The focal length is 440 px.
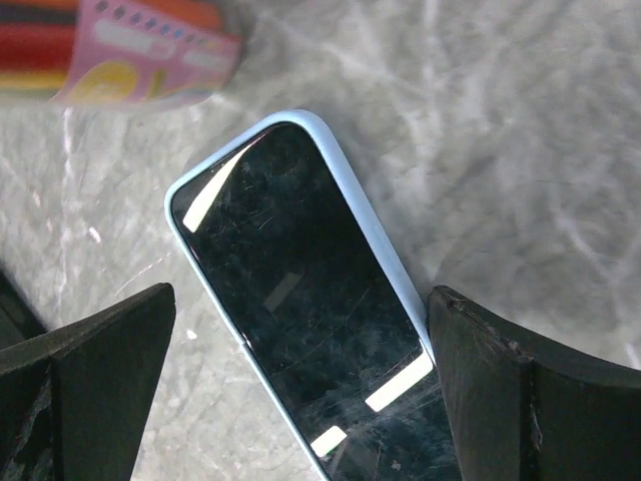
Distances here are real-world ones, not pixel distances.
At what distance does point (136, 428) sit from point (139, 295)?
37 mm

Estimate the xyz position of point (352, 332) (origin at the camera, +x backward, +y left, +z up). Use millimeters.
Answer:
(-157, -11, -33)

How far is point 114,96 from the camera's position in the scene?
11.5cm

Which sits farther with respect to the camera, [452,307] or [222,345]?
[222,345]

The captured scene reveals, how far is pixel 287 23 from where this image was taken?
14.1cm

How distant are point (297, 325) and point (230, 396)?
0.236ft

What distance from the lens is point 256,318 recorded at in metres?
0.169

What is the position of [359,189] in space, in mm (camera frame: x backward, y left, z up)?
(-145, -13, 17)

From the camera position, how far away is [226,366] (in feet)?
0.667

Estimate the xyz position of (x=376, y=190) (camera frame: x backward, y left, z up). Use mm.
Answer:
(-148, -19, 17)

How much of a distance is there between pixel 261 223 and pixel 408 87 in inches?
2.62

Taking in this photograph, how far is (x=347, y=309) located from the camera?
155 mm

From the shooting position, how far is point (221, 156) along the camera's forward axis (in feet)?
0.505

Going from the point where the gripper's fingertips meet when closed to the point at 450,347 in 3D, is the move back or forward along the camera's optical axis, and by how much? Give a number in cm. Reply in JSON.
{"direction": "back", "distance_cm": 2.7}

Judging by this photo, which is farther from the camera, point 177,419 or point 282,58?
point 177,419

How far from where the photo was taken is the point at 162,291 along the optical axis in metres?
0.137

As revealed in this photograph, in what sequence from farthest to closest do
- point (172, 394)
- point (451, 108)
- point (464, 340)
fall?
1. point (172, 394)
2. point (451, 108)
3. point (464, 340)

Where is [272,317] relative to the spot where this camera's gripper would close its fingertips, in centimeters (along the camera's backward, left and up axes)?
(-1.7, 1.1, -1.1)

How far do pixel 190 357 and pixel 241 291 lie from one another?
6.6 centimetres

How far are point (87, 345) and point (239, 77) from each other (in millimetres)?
103

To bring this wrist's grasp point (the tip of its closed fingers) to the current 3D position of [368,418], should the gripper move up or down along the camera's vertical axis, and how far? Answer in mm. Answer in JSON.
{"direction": "down", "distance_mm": 50}

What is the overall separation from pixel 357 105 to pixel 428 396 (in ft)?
0.342

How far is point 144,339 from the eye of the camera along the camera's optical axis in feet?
0.401

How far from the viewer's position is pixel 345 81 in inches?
5.52

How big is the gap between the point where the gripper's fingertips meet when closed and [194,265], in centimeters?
4.9

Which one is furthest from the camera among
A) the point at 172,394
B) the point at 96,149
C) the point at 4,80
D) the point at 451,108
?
the point at 172,394

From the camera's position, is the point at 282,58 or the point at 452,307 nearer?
the point at 452,307
